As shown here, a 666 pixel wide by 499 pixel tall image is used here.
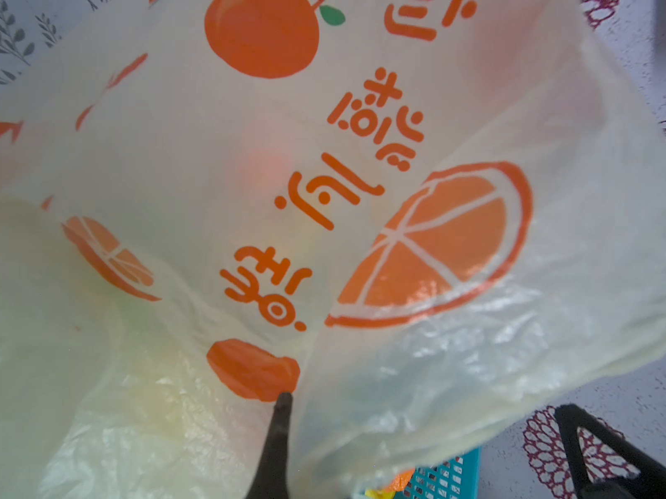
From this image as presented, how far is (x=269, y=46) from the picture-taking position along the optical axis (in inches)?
5.02

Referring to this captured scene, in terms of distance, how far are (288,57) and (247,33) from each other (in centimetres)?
2.1

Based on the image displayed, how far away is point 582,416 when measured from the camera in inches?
9.55

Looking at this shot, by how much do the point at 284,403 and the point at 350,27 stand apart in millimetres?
150

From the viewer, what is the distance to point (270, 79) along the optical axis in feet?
0.43

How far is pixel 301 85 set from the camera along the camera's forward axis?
0.442 feet

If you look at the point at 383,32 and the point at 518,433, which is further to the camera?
the point at 518,433

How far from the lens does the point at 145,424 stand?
4.14 inches

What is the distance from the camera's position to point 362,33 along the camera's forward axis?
0.436ft

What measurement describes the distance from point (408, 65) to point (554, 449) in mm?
815

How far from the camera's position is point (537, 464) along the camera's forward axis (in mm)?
653

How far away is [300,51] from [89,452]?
17.7cm

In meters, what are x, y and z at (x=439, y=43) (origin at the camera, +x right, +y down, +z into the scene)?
(0.046, -0.085, 0.128)

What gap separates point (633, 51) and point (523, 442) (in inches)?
27.32

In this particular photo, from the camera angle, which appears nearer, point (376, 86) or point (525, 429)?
point (376, 86)

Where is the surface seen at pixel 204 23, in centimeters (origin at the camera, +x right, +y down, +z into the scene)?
(-5.9, -9.8, 12.2)

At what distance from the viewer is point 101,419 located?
3.82 inches

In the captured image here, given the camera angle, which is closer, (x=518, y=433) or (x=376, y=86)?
(x=376, y=86)

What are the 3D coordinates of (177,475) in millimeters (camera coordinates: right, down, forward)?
(-62, 85, 107)

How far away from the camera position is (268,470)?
58 mm
